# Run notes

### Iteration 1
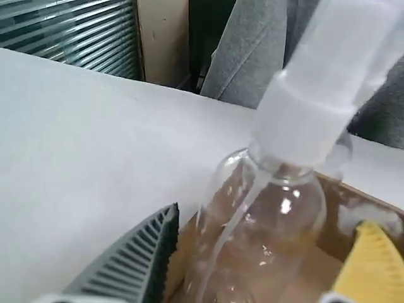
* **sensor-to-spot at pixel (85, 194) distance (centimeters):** 20.6

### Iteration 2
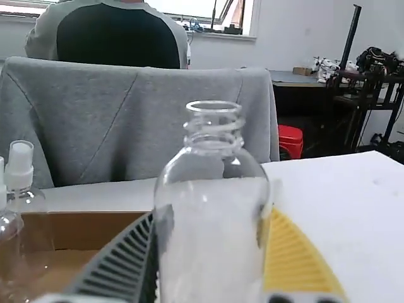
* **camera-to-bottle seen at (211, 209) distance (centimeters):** 9.5
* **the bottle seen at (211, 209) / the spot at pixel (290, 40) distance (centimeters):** 255.0
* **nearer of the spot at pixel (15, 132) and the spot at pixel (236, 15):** spot at pixel (15, 132)
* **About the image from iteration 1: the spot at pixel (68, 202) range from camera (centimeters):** 20.0
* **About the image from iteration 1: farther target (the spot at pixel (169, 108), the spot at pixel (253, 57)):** spot at pixel (253, 57)
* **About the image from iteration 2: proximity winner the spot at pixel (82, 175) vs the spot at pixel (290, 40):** spot at pixel (82, 175)
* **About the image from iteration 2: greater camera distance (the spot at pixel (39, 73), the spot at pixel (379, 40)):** spot at pixel (379, 40)
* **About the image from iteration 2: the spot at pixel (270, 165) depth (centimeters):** 58.9
